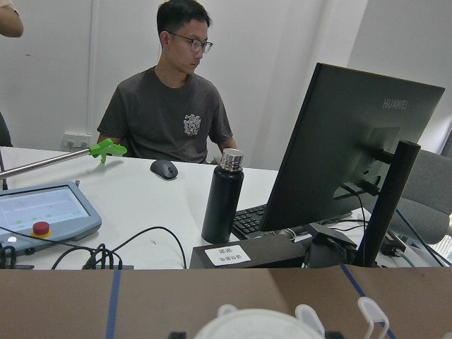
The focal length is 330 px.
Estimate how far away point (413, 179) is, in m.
1.595
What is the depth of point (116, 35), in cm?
205.6
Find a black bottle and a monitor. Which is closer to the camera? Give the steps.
Black bottle: at (228, 173), depth ~ 71.5 cm
Monitor: at (357, 113), depth ~ 59.1 cm
Comparison: 59.1 < 71.5
Closer to the camera: monitor
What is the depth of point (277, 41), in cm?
234.0
